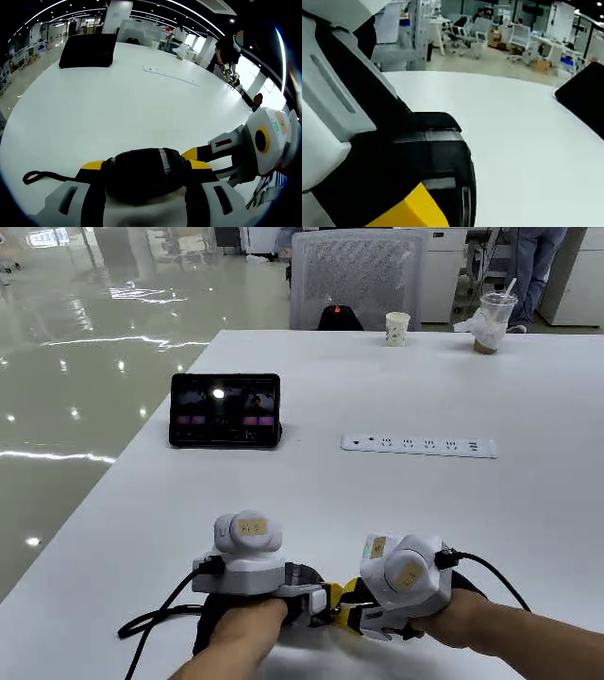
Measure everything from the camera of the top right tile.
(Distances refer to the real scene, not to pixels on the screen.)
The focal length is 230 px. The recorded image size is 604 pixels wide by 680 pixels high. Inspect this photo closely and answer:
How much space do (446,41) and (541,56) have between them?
1.705 metres

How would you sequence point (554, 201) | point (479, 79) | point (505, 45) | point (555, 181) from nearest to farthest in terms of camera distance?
point (554, 201) < point (555, 181) < point (479, 79) < point (505, 45)

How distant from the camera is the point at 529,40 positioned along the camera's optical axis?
3.983m

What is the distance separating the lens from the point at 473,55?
12.689ft

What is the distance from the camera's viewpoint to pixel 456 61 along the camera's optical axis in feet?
11.470

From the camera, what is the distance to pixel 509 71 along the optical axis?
3.387m

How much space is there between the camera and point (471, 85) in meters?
0.452

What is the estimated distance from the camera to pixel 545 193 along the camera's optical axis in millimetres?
203

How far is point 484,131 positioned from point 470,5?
18.052ft

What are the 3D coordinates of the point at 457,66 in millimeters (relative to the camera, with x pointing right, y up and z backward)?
(67, 691, -3256)

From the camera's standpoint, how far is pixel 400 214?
59 millimetres

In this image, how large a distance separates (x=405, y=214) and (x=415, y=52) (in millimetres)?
949

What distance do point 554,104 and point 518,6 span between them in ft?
18.092

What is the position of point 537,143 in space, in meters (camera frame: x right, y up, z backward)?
(0.112, -0.035, -0.286)

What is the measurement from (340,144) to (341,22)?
0.074 m

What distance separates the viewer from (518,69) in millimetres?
3654

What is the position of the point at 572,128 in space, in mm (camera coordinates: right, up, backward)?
(206, -13, -359)

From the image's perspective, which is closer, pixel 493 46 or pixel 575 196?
pixel 575 196

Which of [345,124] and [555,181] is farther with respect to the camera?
[555,181]

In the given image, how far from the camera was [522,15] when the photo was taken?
5.093 meters

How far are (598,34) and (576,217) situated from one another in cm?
580.5

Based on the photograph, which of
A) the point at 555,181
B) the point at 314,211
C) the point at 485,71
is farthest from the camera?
the point at 485,71

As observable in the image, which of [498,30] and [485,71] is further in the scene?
[498,30]
